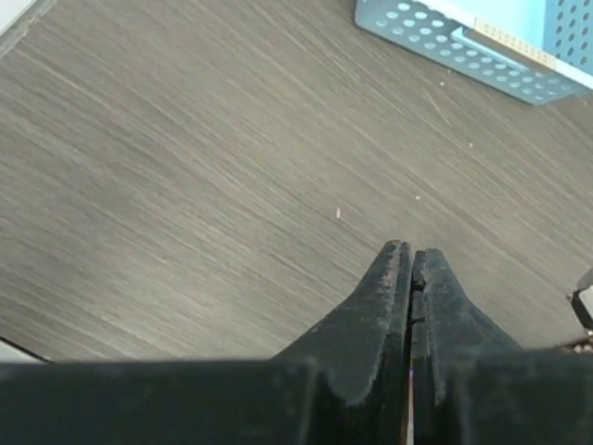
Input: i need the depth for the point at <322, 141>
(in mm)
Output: around 464 millimetres
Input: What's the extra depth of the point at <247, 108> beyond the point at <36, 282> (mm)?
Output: around 62 millimetres
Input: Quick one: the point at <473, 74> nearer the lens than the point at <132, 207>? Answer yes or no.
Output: no
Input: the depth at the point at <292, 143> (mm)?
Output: around 456 millimetres
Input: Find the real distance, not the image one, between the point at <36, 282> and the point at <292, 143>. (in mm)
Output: around 177 millimetres
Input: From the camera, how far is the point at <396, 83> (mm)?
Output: around 497 millimetres
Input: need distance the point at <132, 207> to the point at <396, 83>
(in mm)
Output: around 218 millimetres
